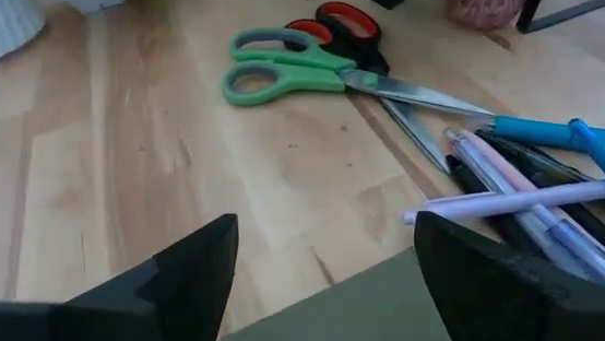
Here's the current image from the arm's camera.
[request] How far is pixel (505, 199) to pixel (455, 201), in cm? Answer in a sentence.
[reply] My estimate is 2.3 cm.
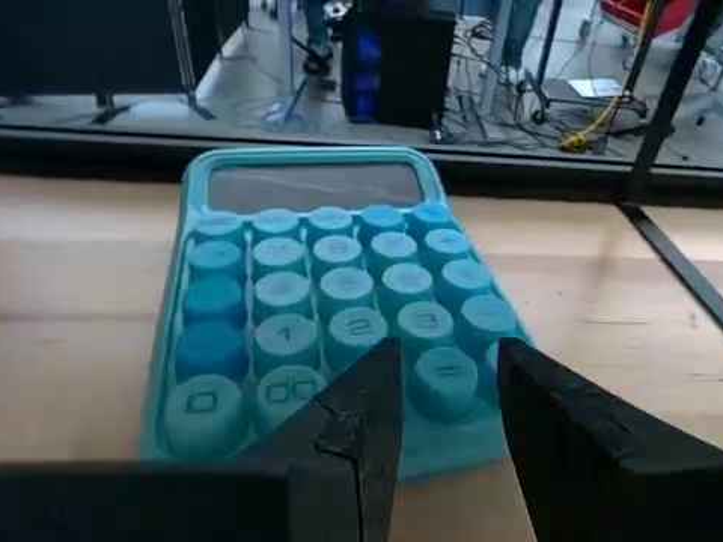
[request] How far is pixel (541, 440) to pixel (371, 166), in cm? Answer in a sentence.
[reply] My estimate is 17.0 cm.
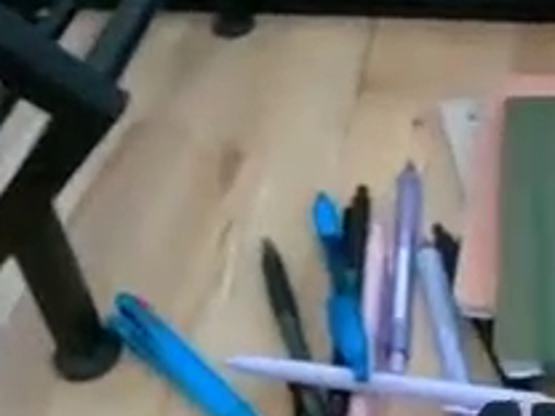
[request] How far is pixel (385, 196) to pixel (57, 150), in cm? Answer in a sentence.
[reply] My estimate is 19.0 cm.
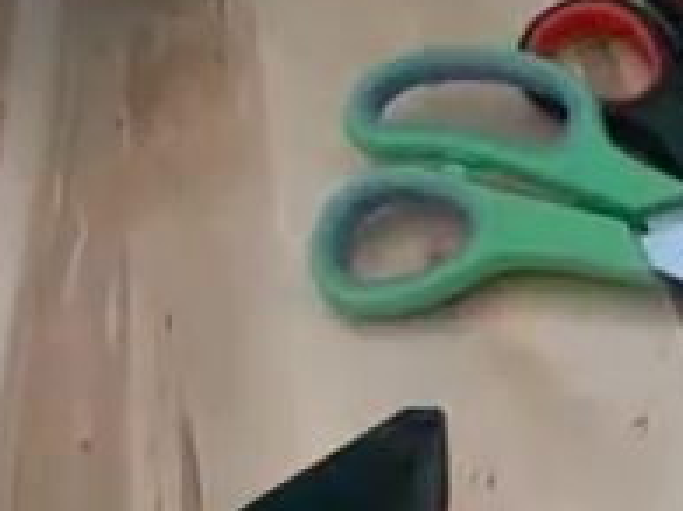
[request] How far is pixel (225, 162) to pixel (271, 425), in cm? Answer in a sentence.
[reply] My estimate is 9.2 cm.
